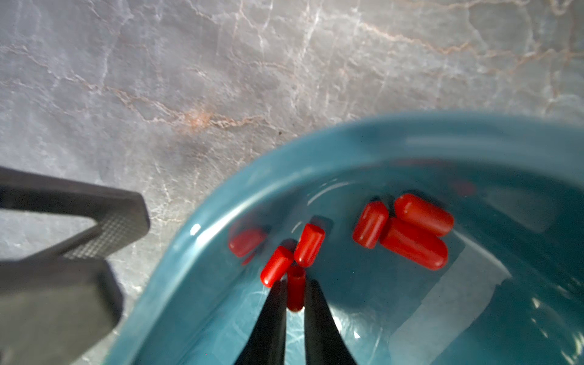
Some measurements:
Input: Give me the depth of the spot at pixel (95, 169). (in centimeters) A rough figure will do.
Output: 12 cm
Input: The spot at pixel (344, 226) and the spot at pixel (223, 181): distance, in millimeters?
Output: 62 mm
